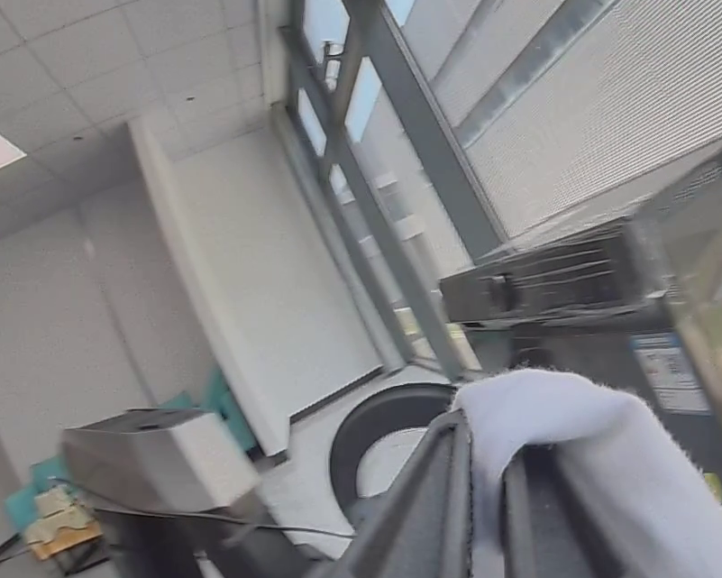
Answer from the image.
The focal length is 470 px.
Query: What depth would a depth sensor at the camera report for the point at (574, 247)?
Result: 48.0 cm
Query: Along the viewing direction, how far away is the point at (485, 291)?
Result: 73.4 cm
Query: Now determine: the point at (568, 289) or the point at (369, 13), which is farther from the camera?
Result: the point at (369, 13)
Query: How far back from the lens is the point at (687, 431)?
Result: 46.5 cm
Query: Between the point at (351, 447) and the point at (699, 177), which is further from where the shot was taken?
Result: the point at (351, 447)
